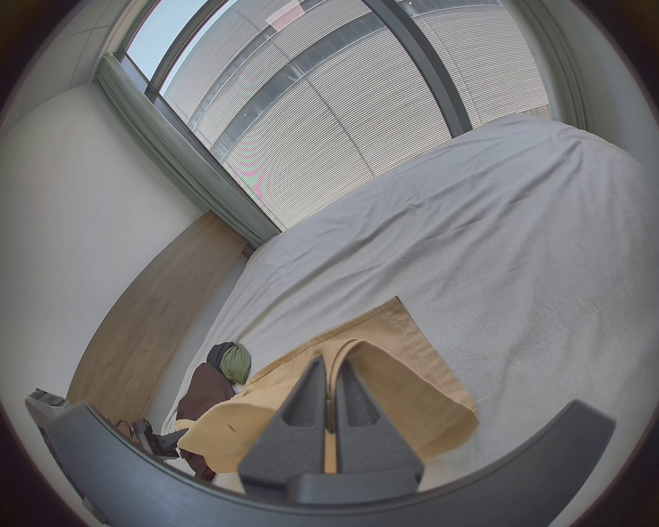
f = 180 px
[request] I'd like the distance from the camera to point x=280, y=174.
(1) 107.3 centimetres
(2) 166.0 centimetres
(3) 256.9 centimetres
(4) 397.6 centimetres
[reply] 1
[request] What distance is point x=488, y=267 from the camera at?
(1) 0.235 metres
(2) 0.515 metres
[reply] 1
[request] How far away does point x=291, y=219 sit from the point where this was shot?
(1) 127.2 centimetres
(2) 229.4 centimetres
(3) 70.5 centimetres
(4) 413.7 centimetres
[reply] 1
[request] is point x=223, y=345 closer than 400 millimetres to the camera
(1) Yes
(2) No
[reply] 2
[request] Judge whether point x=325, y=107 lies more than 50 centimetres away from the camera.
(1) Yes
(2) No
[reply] 1
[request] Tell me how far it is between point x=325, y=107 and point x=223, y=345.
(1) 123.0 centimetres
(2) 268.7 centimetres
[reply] 1
